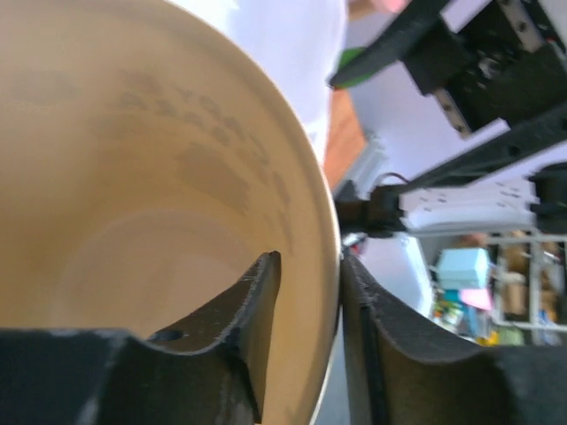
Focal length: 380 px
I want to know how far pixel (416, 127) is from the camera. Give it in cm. Looks like 89.9 cm.
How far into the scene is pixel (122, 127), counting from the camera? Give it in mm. I'd estimate 180 mm.
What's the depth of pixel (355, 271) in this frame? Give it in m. Looks like 0.118 m.
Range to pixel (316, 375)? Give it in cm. It's 11.1 cm away.
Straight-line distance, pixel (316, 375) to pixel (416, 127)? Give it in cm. 88.3 cm or so.
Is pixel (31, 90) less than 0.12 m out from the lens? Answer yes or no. No.
